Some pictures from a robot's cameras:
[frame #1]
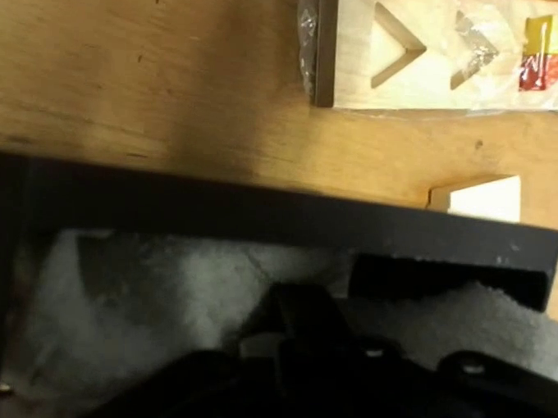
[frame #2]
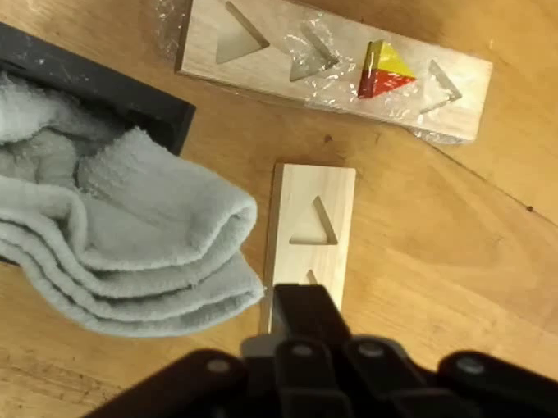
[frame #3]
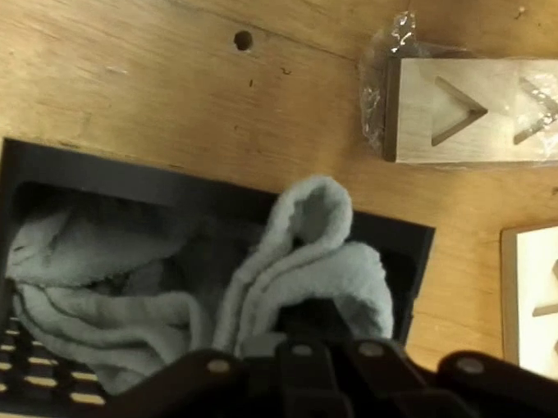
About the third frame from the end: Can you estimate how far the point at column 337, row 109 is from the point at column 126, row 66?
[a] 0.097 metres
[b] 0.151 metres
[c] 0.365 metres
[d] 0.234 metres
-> [a] 0.097 metres
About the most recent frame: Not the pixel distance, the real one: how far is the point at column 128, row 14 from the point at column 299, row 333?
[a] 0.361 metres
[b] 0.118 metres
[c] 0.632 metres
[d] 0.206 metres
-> [d] 0.206 metres
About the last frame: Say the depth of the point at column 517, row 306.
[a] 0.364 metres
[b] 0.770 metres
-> [a] 0.364 metres
